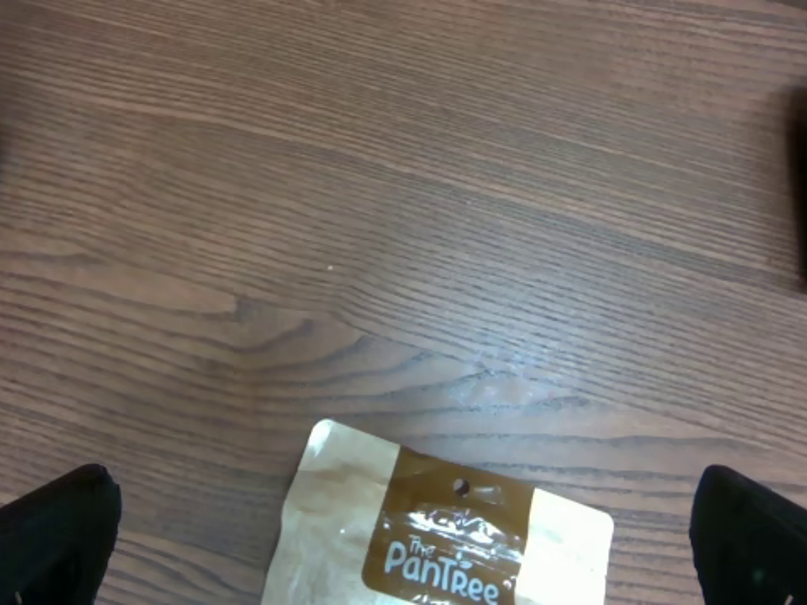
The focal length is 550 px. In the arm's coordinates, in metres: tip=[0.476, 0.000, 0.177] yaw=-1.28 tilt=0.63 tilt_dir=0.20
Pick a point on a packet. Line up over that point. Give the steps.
Packet: at (416, 528)
Going straight down, the gripper lands at: (371, 431)
Error right in the picture ≈ 0.021 m
Error up in the picture ≈ -0.043 m
Picture right, in the arm's axes = (cos(yaw), sin(yaw)) = (cos(-1.28), sin(-1.28)) = (0.287, -0.958)
Picture up, in the arm's axes = (-sin(yaw), cos(yaw)) = (0.958, 0.287)
Move = error right × picture right + error up × picture up = 0.021 × (0.287, -0.958) + (-0.043) × (0.958, 0.287) = (-0.035, -0.032) m
Target = tip + move = (0.476, 0.000) + (-0.035, -0.032) = (0.441, -0.032) m
Distance to move = √((-0.035)² + (-0.032)²) = 0.047 m
Lined up to begin with (within 0.02 m)? 0.047 ≥ 0.02, so no
